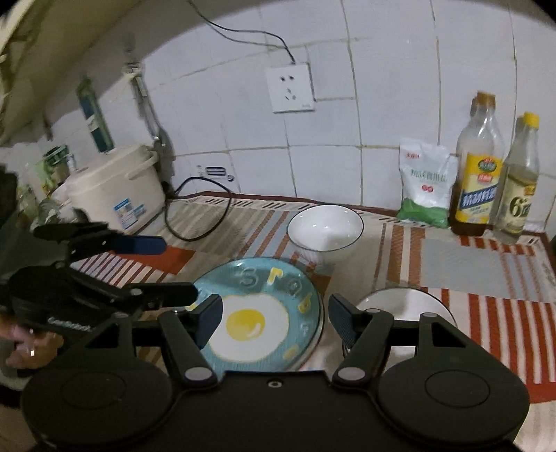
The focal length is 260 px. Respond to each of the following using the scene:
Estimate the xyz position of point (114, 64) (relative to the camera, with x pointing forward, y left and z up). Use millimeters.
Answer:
(512, 463, 512)

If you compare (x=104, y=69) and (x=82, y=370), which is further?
(x=104, y=69)

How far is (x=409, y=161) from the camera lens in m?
0.415

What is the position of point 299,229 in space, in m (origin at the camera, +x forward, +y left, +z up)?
(0.434, -0.043, 0.020)

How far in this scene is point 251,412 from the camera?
0.150 ft

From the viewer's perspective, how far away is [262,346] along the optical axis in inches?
11.64

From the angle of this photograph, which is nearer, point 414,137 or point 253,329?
point 253,329

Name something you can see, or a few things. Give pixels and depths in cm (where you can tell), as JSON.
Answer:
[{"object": "black-rimmed bowl", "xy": [403, 306]}, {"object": "white bowl", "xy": [325, 228], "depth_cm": 44.2}, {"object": "salt bag", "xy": [423, 184], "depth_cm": 40.9}, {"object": "looped black cable", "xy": [197, 208]}, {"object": "rice cooker", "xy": [111, 187], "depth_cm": 51.6}, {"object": "plate", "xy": [243, 323], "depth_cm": 32.9}]

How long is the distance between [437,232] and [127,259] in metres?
0.669

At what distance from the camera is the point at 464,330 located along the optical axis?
0.262m

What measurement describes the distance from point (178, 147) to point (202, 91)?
189 millimetres

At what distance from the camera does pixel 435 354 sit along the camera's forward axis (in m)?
0.060

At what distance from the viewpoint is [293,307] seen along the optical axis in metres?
0.333

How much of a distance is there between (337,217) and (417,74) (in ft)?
0.962

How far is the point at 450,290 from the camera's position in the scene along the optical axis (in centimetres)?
31.7

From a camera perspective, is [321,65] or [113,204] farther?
[113,204]

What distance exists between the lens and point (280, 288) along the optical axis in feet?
1.185

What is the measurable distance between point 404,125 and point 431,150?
0.216 feet
